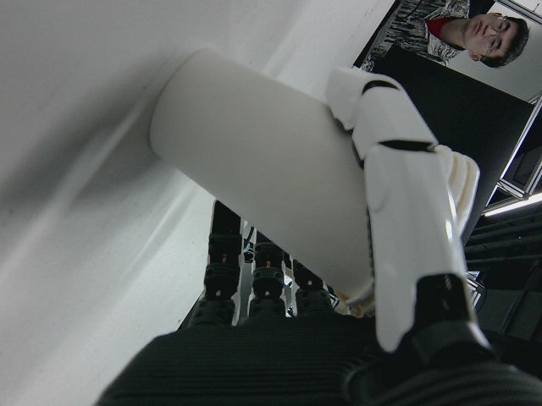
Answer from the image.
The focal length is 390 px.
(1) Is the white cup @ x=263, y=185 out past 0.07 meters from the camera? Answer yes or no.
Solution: yes
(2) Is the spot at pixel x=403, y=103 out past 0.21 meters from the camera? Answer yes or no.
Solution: no
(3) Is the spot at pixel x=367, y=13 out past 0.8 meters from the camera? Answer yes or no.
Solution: no
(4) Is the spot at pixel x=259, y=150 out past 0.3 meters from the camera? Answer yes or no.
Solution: no
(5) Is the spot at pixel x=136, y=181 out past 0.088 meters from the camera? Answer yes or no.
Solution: yes
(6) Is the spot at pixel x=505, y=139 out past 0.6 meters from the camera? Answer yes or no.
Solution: yes
